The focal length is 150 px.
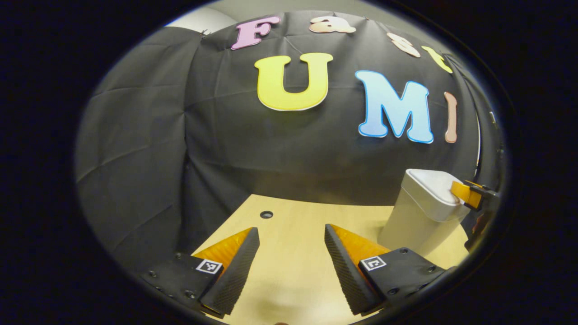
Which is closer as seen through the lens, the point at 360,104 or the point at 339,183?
the point at 360,104

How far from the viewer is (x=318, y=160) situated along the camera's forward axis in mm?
627

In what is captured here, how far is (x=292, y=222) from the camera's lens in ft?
1.884

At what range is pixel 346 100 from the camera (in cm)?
52.2

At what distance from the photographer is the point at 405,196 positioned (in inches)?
12.50

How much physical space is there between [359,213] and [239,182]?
65.8 centimetres

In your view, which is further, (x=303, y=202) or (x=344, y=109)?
(x=303, y=202)

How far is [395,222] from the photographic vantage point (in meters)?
0.341

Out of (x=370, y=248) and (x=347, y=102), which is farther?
(x=347, y=102)

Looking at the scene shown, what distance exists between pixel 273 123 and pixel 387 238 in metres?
0.705

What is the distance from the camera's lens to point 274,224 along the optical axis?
22.00 inches

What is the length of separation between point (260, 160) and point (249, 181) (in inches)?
6.06

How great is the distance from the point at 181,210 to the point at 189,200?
0.377 ft

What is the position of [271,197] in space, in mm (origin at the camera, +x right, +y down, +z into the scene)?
(-95, 187, 755)

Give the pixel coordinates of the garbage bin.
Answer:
(418, 216)

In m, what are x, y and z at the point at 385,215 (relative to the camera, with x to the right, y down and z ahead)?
(0.473, 0.272, 0.552)

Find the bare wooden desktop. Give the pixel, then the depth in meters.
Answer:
(298, 221), 0.580 meters

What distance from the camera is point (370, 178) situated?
59.6cm

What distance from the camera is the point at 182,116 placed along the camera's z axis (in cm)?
71.1
